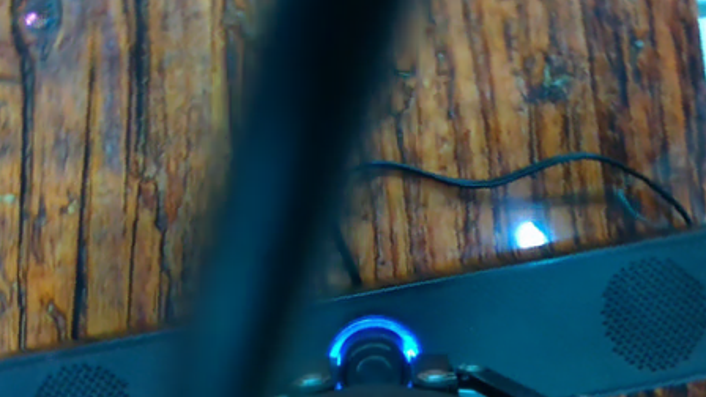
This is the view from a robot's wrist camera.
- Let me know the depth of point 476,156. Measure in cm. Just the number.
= 33.9
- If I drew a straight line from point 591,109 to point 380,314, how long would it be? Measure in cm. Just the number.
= 14.8
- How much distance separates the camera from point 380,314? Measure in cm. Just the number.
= 28.4
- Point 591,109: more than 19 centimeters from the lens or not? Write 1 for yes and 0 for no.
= 1
